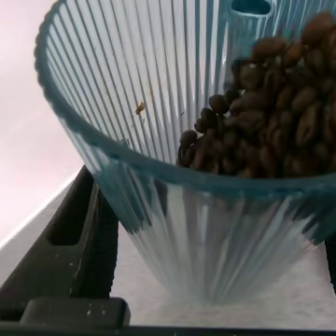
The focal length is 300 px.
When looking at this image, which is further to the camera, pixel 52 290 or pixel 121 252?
pixel 121 252

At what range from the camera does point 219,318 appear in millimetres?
323

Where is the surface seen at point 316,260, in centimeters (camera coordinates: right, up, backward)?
(14.4, -9.0, -28.1)

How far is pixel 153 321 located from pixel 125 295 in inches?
2.05

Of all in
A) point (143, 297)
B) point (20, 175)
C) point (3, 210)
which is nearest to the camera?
point (143, 297)

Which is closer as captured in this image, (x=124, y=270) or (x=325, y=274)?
(x=325, y=274)

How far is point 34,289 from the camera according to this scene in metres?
0.069

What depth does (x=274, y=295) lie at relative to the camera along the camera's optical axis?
0.975 ft

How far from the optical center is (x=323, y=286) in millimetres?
274

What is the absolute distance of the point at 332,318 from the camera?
26.5 centimetres

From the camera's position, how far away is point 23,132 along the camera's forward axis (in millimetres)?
371

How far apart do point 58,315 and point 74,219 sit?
3.1 cm

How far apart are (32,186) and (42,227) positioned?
8.7 cm

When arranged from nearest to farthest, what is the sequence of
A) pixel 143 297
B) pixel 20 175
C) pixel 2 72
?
pixel 2 72, pixel 143 297, pixel 20 175

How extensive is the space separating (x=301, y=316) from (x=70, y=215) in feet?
0.916

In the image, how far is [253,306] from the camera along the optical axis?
306 mm

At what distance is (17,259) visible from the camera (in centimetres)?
53.2

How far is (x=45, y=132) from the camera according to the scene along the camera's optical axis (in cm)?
38.5

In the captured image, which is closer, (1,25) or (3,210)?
(1,25)

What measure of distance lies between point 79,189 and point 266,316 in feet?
0.913

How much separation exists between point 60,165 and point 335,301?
38.2 cm

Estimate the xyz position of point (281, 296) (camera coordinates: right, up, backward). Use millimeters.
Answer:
(114, -128, -293)

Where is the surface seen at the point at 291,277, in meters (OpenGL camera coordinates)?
(0.123, -0.109, -0.291)
